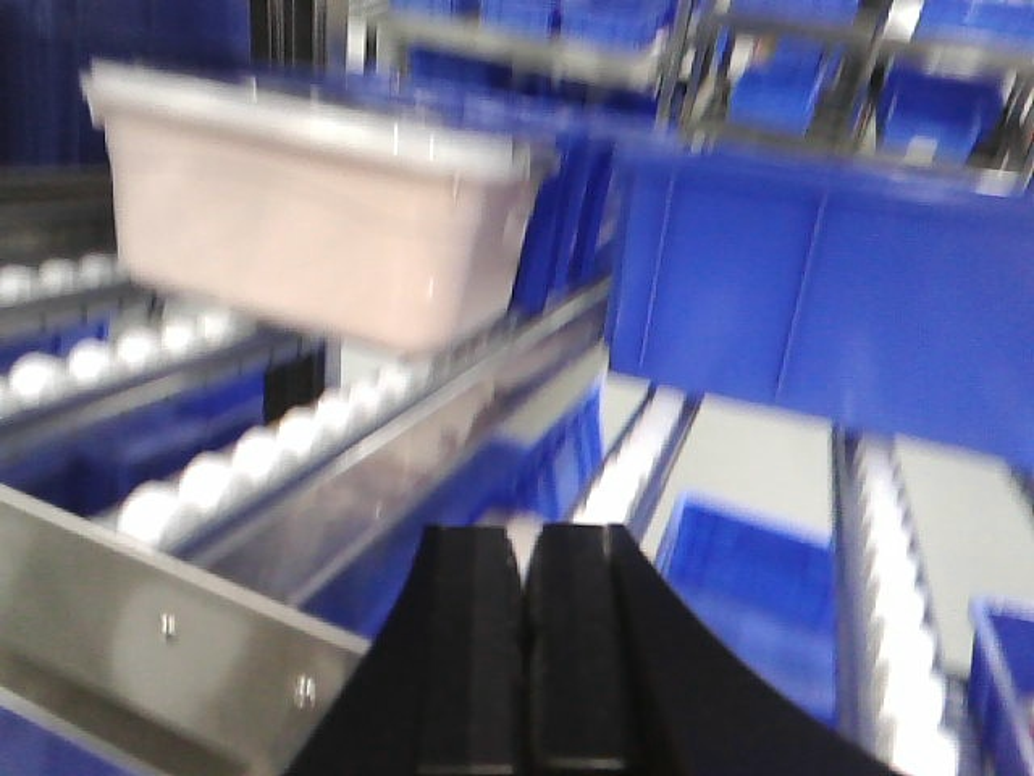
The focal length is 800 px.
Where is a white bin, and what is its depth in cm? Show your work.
Position in the image: (306, 219)
Edge pixels: (111, 164), (518, 260)
Span in the image = sqrt((518 - 111)^2 + (260 - 164)^2) = 418 px
Real span: about 30.1 cm
Depth = focal length * real span / span in the image = 800 * 30.1 / 418 = 57.6 cm
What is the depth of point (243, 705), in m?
0.262
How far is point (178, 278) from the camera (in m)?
0.590
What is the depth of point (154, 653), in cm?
27.0
